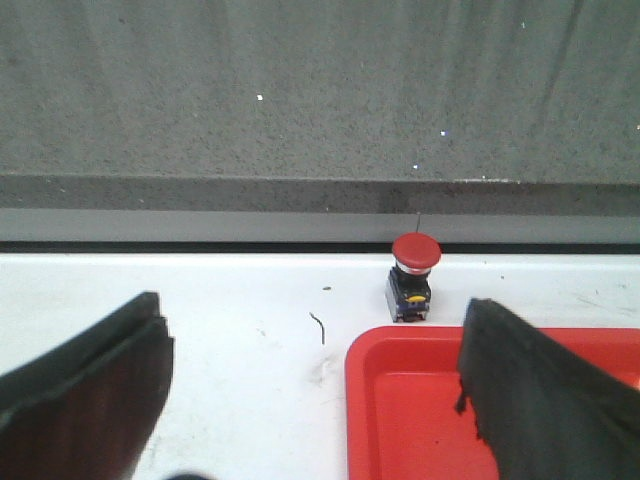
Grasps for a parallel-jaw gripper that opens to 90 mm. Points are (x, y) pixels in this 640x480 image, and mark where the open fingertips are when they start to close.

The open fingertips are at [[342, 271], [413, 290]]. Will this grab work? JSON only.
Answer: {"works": false, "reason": "finger_hits_object"}

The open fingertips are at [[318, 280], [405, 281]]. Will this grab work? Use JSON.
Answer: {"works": false, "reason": "finger_hits_object"}

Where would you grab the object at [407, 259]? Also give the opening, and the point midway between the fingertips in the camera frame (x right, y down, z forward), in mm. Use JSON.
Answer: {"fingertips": [[376, 267], [448, 282]], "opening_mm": 60, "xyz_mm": [76, 48, 411]}

